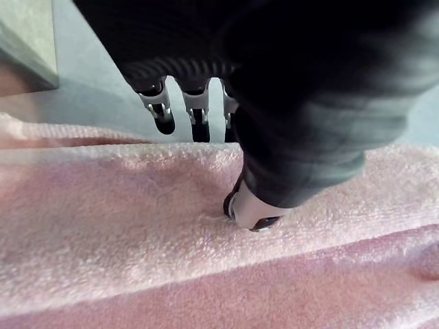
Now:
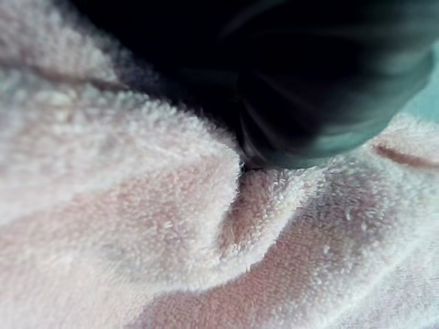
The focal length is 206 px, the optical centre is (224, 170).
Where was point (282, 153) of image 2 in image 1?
moved
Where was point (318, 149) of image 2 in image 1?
moved
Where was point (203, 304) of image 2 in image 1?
out of view
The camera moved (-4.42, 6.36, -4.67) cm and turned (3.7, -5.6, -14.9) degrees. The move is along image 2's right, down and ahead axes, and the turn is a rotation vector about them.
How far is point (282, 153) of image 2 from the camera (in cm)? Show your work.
In image 1: it moved, so can't triangulate
Depth ~ 7.5 cm
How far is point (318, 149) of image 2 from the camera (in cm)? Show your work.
In image 1: it moved, so can't triangulate
Depth ~ 7.2 cm
